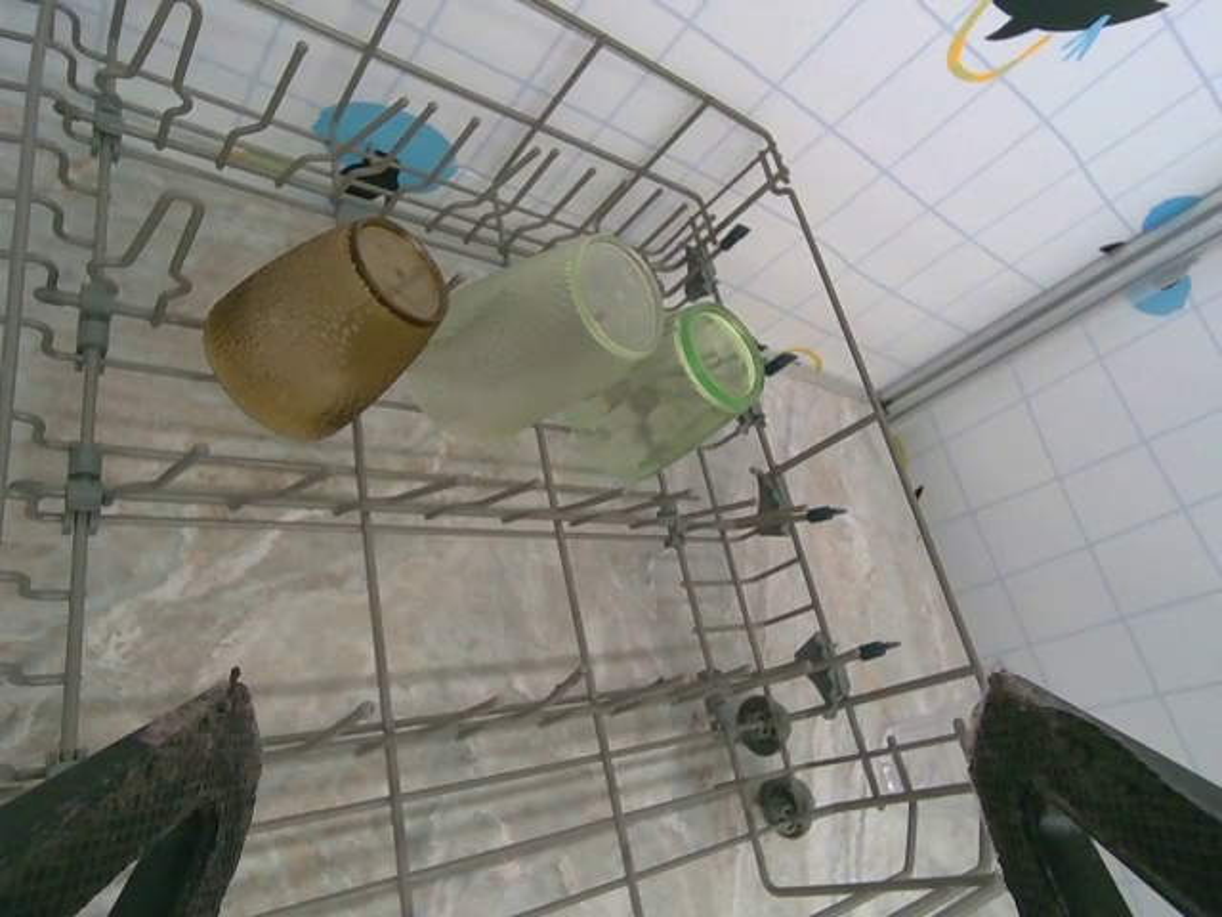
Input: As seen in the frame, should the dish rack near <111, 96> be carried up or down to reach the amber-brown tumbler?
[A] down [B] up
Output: A
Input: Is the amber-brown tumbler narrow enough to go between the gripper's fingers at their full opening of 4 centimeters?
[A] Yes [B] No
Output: B
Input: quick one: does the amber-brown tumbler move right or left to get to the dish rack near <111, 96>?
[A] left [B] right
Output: A
